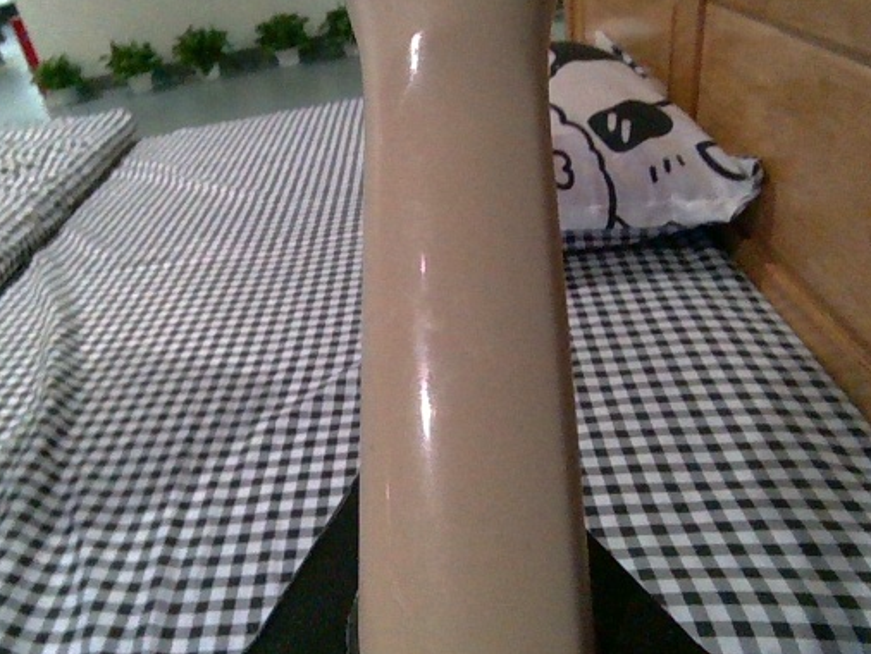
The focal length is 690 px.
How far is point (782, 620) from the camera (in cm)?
41.7
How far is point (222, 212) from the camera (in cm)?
109.1
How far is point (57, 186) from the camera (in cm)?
120.1
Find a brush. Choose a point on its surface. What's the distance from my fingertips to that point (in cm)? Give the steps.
Where the fingertips would meet: at (440, 489), depth ≈ 10.0 cm
Brush: at (463, 259), depth ≈ 8.0 cm
Ahead = object depth - fingertip depth = 8.0 - 10.0 = -2.0 cm
Right of the fingertips ≈ 0.1 cm
Down from the fingertips ≈ -3.1 cm
Total distance = sqrt(ahead^2 + right^2 + down^2) = sqrt((-2.0)^2 + 0.1^2 + (-3.1)^2) = 3.7 cm
